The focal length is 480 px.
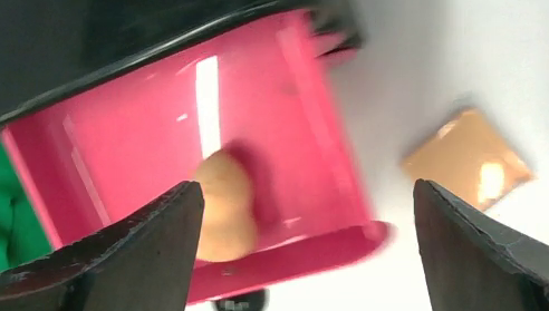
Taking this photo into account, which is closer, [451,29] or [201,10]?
[201,10]

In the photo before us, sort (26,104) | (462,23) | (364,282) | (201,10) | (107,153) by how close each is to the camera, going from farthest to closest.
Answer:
(364,282)
(462,23)
(107,153)
(26,104)
(201,10)

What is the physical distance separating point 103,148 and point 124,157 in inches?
0.52

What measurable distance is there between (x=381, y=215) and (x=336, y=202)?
0.128 metres

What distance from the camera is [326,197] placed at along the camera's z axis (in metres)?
0.250

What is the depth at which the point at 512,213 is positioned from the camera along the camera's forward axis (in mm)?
334

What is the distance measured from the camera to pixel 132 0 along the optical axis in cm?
20.9

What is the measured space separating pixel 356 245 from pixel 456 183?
139mm

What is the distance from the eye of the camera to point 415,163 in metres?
0.344

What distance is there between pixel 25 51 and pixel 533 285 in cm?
22.9

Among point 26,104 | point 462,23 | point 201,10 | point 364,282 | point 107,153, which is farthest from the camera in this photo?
point 364,282

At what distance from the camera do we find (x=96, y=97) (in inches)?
10.70

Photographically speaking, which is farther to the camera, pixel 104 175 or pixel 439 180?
pixel 439 180

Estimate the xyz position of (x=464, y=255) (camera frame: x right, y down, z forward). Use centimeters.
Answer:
(4.0, 2.1, 9.9)

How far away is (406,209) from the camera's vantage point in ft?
1.173

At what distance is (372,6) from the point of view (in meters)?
0.354

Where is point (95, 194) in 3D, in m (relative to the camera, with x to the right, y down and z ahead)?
(-0.102, 0.022, 0.285)

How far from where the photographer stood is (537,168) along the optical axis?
327 millimetres

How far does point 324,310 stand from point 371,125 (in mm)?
151

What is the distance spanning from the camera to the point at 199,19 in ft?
0.658

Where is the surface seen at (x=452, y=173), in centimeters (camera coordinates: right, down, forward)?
(12.8, 1.3, 33.7)

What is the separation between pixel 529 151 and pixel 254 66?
212 millimetres

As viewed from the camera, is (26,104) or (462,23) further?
(462,23)
